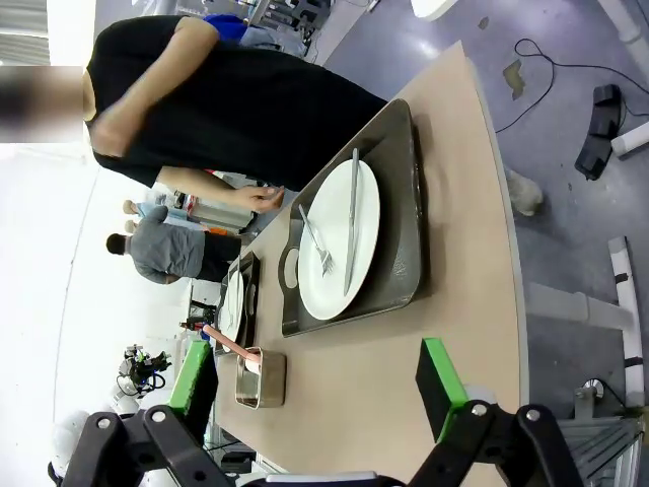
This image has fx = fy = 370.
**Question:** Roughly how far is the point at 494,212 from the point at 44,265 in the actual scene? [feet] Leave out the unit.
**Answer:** 13.6

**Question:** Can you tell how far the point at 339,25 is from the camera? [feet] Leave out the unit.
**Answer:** 10.8

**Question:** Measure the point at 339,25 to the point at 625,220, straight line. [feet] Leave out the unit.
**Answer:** 11.1

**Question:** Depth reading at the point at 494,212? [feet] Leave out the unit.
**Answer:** 1.1

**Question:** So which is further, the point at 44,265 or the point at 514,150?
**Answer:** point at 44,265

